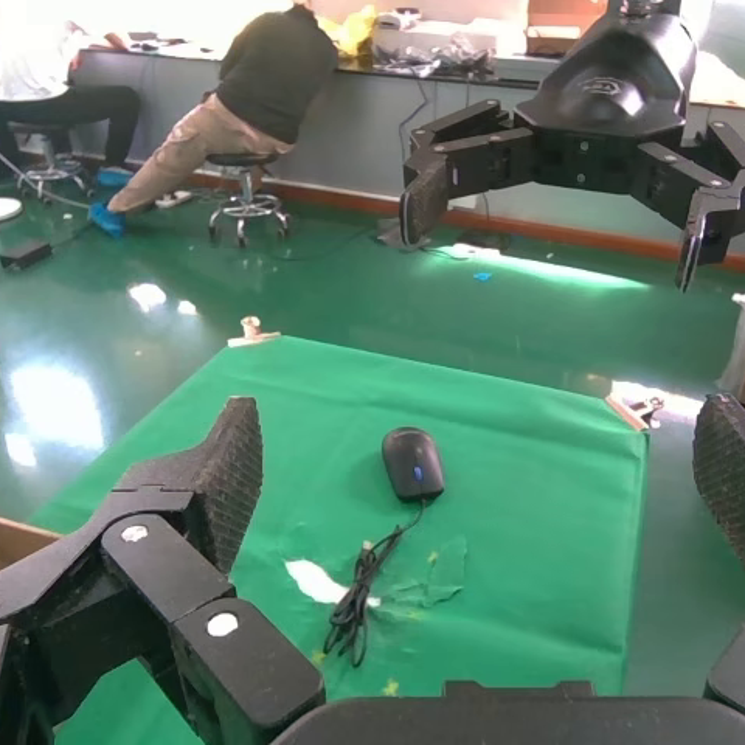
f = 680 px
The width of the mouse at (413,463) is 57 millimetres.
